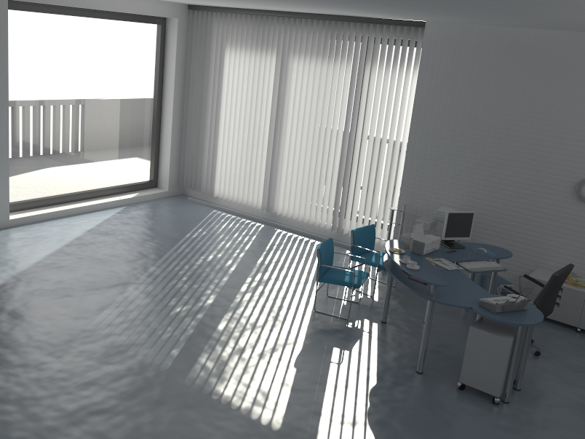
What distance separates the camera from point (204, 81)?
10439 mm

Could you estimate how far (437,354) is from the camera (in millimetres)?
6391

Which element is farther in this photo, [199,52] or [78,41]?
[199,52]

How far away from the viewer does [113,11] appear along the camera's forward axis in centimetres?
931

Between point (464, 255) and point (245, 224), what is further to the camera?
point (245, 224)

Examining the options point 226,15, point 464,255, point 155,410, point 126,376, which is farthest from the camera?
point 226,15

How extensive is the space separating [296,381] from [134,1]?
650 centimetres

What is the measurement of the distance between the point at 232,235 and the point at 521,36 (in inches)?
181

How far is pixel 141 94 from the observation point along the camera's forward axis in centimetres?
1044

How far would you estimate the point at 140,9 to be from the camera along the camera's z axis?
9.58 metres

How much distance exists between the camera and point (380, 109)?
28.7ft

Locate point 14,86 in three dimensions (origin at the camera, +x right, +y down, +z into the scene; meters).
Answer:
(-3.76, -1.80, 8.55)

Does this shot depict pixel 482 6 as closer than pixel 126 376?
Yes

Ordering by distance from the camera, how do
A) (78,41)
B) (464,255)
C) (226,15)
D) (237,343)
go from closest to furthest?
(237,343) → (464,255) → (78,41) → (226,15)

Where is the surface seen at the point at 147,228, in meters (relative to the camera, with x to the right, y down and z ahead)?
(-2.09, 0.14, 9.20)

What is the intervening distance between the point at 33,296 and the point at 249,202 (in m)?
4.40

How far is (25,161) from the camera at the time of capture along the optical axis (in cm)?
897

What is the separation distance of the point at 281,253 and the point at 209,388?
3.64 metres

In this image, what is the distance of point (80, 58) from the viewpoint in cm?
931

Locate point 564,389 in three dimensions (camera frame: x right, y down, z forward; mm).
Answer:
(2468, 1540, 6000)

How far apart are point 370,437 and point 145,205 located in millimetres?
6475

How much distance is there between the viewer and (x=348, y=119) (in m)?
9.14

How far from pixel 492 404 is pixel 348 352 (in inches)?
53.2
